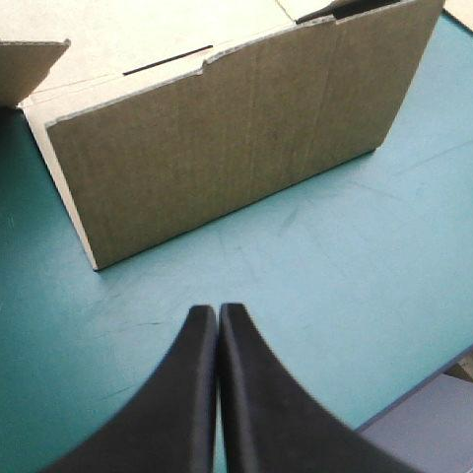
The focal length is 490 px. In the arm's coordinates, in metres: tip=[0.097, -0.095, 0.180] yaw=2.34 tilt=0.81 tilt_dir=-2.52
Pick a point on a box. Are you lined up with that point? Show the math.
Box: at (182, 110)
Spot straight below the gripper: (185, 384)
Gap right in the image: about -0.008 m
Gap up in the image: about 0.085 m
Image right, in the arm's axes = (cos(yaw), sin(yaw)) = (cos(2.34), sin(2.34)) = (-0.696, 0.718)
Image up, in the arm's axes = (-sin(yaw), cos(yaw)) = (-0.718, -0.696)
Move = gap right * image right + gap up * image up = -0.008 * (-0.696, 0.718) + 0.085 * (-0.718, -0.696) = (-0.055, -0.065) m
Target = tip + move = (0.097, -0.095) + (-0.055, -0.065) = (0.042, -0.160) m
Length of the move = sqrt((-0.055)^2 + (-0.065)^2) = 0.085 m
Lined up (within 0.02 m)? 0.085 >= 0.02, so no
